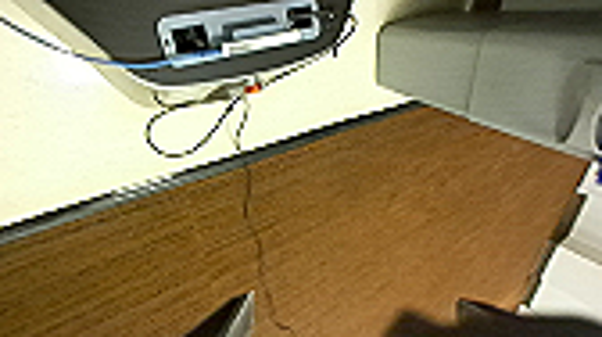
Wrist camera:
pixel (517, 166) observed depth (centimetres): 206.5
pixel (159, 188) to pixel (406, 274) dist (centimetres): 134.1
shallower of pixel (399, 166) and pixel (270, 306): pixel (270, 306)
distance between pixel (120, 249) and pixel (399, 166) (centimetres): 102.4
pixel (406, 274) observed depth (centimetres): 167.0
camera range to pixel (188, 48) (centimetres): 38.4
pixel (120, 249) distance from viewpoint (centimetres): 79.0
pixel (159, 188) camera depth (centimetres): 79.6
